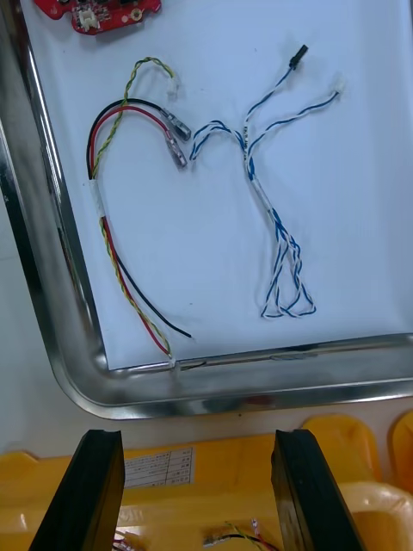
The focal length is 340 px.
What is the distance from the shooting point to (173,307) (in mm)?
224

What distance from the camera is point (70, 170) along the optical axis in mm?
217

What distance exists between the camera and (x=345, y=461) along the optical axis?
0.182 m

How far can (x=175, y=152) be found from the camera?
20.0 centimetres

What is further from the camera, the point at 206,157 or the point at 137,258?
the point at 137,258

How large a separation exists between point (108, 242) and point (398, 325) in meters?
0.186

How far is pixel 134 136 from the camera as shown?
0.675 ft

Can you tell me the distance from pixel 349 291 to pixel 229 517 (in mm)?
140

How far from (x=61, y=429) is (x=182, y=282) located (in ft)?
0.517

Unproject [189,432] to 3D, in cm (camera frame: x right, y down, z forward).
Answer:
(-0.7, 11.3, 24.4)

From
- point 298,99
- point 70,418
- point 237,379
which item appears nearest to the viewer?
point 298,99

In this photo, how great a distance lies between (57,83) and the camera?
20.8 cm

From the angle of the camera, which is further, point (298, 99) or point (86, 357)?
point (86, 357)

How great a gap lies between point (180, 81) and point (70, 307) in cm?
15.4

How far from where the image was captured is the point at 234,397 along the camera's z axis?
0.643 ft

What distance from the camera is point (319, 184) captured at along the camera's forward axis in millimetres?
194

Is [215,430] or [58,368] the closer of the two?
[58,368]

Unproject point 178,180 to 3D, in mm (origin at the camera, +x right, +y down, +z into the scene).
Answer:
(-13, -58, 206)

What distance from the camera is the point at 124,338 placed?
0.768 ft

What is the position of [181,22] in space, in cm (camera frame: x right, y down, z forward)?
(-1.0, -14.2, 18.9)

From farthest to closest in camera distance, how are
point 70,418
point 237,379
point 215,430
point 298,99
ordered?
point 70,418 > point 215,430 > point 237,379 > point 298,99

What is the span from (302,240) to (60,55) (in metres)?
0.185

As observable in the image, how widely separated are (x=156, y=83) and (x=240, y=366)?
0.587ft
